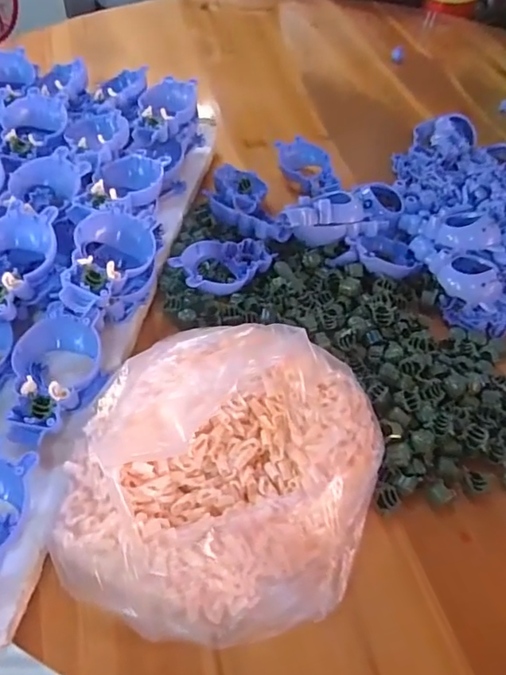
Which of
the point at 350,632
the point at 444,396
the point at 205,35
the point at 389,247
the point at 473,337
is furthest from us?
the point at 205,35

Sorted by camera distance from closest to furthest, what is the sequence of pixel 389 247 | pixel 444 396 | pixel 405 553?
pixel 405 553 → pixel 444 396 → pixel 389 247

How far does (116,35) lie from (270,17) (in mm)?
295

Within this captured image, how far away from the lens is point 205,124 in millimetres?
622

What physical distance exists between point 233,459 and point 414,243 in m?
0.287

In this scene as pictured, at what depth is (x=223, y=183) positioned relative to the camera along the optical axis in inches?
20.93

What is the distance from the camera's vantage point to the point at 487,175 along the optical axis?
0.589 metres

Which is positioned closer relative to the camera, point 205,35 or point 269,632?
point 269,632

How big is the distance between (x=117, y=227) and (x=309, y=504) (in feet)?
0.848

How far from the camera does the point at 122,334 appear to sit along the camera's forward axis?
42.0 cm

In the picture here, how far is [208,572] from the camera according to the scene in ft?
1.005

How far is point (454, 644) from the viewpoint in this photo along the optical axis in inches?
12.31

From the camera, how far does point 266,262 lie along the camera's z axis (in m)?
0.475

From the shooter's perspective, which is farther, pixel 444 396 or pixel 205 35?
pixel 205 35

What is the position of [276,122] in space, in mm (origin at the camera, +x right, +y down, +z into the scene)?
(32, -296, 703)

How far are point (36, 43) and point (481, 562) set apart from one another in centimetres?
92.8

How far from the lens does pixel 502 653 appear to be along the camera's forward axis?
1.029ft

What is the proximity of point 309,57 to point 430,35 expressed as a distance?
0.444m

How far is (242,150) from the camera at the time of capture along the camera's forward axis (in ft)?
2.177

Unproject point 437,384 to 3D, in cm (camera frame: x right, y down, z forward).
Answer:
(14.4, 3.7, 40.0)

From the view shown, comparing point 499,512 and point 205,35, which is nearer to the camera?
point 499,512

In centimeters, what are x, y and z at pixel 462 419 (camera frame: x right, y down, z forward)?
(15.6, 6.1, 38.1)

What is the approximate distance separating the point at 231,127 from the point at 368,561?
574mm
